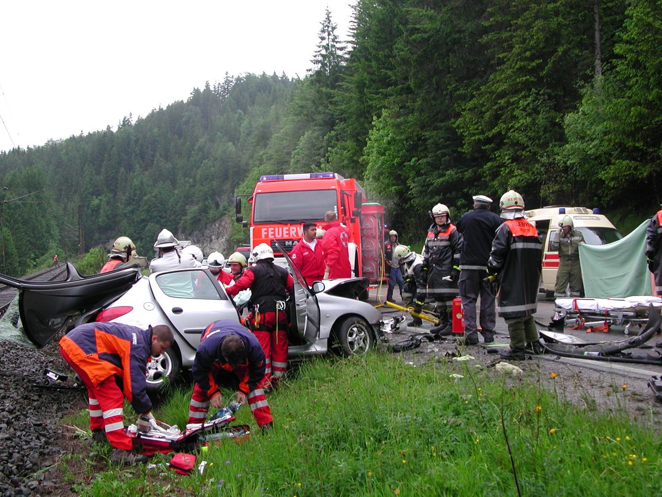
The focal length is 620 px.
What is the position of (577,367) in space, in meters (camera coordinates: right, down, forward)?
(2.48, 1.19, 6.21)

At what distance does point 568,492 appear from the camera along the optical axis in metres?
3.20

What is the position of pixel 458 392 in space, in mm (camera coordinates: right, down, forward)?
(1007, 1139, 4898)

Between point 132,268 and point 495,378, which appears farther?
point 132,268

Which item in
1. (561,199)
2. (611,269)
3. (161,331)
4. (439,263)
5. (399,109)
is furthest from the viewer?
(399,109)

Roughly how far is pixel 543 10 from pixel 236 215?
50.6 feet

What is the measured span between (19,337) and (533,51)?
21.9 meters

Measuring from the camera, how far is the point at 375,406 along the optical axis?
4.84 meters

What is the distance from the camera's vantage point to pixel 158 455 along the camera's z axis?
518 cm

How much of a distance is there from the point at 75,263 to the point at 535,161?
35963 millimetres

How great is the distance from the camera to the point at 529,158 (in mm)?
24000

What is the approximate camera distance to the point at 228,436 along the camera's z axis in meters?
5.18

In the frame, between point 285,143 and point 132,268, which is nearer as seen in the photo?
point 132,268

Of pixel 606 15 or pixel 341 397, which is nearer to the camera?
pixel 341 397

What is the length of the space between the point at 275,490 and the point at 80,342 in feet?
7.20

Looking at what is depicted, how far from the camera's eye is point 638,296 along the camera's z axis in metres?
9.78

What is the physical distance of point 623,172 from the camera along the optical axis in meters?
18.8

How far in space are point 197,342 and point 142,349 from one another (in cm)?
183

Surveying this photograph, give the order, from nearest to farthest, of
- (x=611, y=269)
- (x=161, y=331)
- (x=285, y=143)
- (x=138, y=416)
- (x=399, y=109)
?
(x=161, y=331)
(x=138, y=416)
(x=611, y=269)
(x=399, y=109)
(x=285, y=143)

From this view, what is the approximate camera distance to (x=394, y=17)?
4078 centimetres

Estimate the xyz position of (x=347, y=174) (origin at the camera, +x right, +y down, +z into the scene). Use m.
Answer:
(1.22, -5.32, 44.66)

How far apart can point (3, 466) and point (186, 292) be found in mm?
2908

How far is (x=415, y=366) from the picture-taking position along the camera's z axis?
630 centimetres
